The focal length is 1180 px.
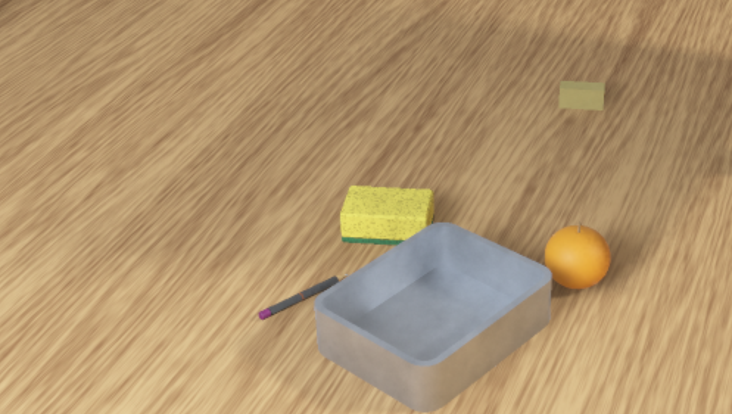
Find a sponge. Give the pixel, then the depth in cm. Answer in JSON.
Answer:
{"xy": [385, 214], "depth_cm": 117.0}

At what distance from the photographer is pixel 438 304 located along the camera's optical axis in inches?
43.04

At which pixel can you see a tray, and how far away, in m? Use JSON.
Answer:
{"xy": [433, 314], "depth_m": 1.080}

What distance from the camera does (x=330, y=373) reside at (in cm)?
102.2

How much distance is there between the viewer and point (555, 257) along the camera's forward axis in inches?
42.65

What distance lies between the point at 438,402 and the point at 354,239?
262 millimetres

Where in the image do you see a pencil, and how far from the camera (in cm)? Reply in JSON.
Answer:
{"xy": [299, 296], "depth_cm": 110.6}

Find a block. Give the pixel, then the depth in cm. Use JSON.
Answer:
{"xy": [582, 95], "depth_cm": 140.1}

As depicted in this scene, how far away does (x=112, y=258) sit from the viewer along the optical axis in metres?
1.188

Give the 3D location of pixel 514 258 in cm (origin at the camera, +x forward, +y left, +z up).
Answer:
(107.1, -13.6, -4.7)

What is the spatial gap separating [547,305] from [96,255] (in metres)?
0.458

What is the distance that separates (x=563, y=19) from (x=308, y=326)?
29.25 inches

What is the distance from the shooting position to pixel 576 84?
1409mm

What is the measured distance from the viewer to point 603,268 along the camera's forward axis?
108.2cm

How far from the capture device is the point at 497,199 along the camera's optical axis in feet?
4.095

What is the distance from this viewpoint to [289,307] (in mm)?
1103

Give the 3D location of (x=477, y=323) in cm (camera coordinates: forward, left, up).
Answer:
(106.6, -10.1, -10.6)
